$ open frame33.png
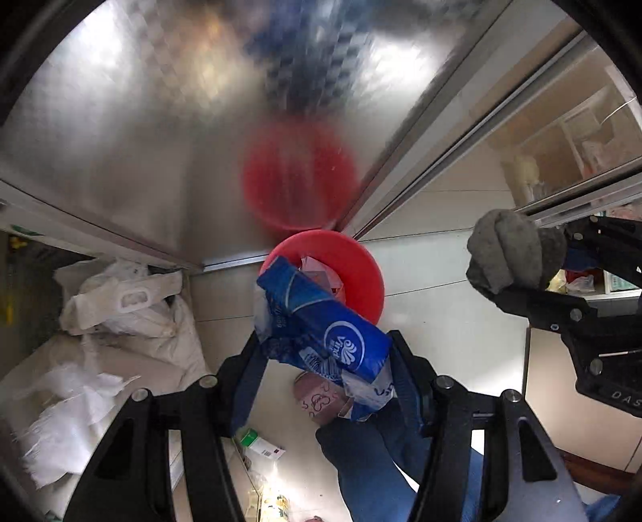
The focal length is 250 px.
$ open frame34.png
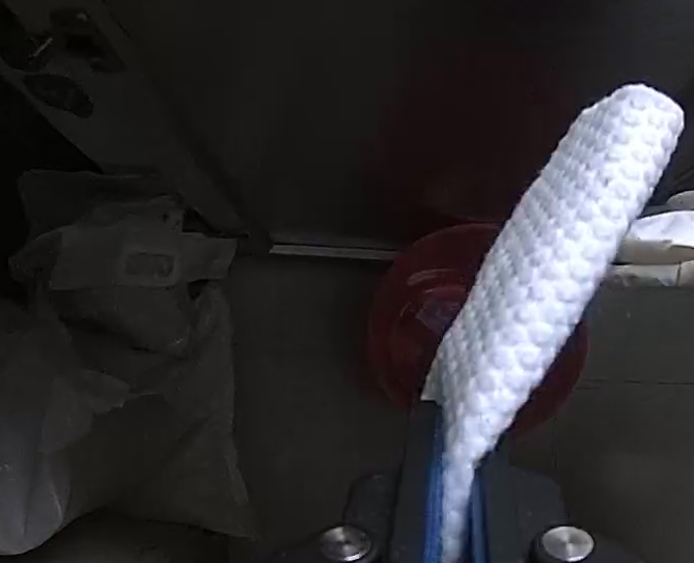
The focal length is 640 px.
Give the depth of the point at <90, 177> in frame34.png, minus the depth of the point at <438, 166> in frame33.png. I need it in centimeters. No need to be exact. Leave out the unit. 31
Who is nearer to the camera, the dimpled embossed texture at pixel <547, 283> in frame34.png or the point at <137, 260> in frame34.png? dimpled embossed texture at pixel <547, 283> in frame34.png
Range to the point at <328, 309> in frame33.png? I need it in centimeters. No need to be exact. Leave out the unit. 10
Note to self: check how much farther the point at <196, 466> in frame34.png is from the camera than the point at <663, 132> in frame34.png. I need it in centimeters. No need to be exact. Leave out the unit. 56
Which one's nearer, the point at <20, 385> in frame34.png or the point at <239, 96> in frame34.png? point at <239, 96> in frame34.png
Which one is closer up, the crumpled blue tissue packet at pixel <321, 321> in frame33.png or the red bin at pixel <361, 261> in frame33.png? crumpled blue tissue packet
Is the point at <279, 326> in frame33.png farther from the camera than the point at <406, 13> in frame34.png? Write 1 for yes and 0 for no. 0
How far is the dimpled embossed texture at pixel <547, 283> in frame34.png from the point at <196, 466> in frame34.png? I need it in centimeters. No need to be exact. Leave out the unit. 63
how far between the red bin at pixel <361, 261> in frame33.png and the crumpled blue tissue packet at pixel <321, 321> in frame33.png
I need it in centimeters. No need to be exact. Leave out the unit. 31
